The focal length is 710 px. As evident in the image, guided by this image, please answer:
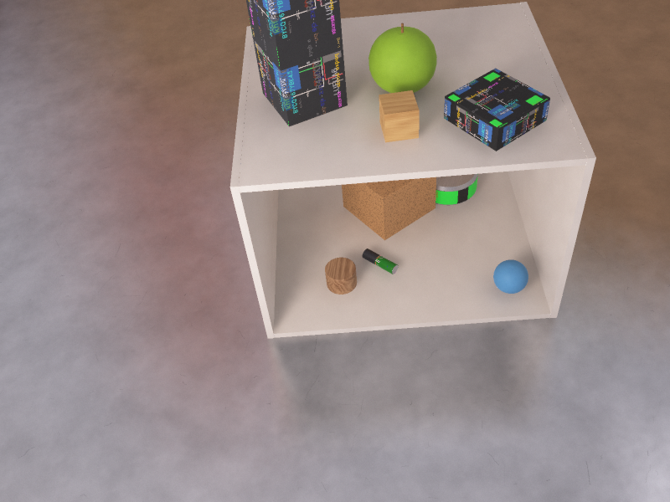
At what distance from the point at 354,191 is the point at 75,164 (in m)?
0.493

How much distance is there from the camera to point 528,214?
3.093 ft

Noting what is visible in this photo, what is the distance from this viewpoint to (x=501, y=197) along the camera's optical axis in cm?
101.7

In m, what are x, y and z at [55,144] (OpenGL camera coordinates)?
(-0.475, 0.181, -1.202)

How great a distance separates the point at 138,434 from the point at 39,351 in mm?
196

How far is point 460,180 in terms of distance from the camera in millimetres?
996

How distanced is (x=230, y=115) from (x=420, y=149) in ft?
1.910

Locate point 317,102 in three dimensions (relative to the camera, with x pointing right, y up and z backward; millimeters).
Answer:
(-18, 159, -758)

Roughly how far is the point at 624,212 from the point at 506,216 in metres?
0.165

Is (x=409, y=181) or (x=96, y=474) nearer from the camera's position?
(x=96, y=474)

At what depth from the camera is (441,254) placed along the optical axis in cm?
95.0

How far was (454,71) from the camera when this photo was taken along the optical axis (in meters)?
0.810

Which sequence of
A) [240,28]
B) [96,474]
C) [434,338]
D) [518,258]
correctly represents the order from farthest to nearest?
[240,28] > [518,258] > [434,338] > [96,474]

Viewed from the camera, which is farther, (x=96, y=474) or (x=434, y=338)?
(x=434, y=338)

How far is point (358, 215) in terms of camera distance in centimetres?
100.4

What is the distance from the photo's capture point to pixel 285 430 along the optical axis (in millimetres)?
798

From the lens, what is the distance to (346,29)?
891 mm
